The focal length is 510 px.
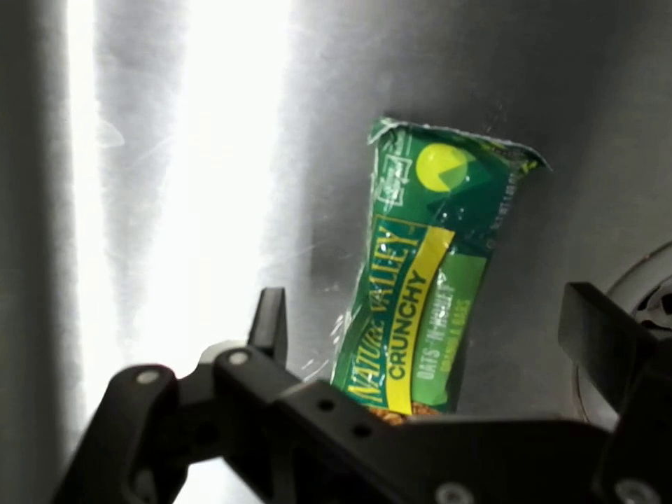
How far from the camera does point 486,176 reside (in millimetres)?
145

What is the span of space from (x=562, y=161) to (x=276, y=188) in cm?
9.4

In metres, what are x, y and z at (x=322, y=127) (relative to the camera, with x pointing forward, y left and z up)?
(0.167, 0.005, 0.041)

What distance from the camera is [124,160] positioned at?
0.175 metres

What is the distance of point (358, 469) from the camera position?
0.077 metres

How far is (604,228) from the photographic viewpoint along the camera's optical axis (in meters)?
0.172

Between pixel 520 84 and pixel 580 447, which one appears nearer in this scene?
pixel 580 447

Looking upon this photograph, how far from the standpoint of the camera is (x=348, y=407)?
90mm

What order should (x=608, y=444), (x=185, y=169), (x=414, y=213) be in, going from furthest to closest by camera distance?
(x=185, y=169)
(x=414, y=213)
(x=608, y=444)

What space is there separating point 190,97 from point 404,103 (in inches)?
2.76

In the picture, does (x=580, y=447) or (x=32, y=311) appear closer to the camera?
(x=580, y=447)

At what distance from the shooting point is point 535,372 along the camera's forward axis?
0.628 feet

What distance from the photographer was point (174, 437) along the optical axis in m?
0.105

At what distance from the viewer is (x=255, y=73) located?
0.163m

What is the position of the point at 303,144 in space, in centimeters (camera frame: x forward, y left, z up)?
(16.9, 1.1, 3.6)

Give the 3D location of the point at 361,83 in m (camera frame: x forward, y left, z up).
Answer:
(0.162, -0.008, 0.053)

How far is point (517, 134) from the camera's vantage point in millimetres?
164

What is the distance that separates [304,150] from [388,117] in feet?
0.097

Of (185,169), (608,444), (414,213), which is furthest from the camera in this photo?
(185,169)

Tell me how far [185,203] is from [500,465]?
0.135 meters

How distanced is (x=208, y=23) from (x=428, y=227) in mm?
93

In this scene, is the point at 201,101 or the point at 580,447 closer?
the point at 580,447
